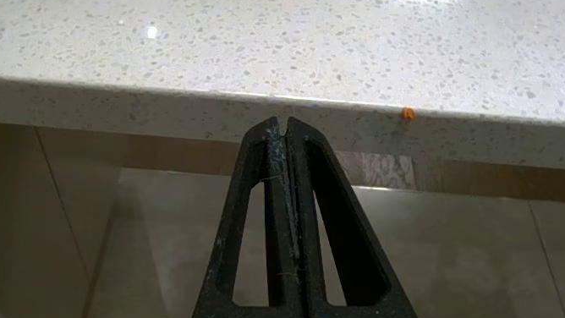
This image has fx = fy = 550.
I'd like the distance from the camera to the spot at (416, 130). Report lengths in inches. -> Roughly 11.8 in.
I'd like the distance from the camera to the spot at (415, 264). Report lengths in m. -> Looks like 1.268 m.
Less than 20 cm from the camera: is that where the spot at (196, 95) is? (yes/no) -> No.
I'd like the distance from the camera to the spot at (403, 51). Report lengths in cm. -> I'd estimate 32.3 cm.
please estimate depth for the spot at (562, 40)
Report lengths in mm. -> 344 mm, roughly.
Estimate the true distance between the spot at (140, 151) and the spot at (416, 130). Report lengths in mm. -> 1186 mm or so.
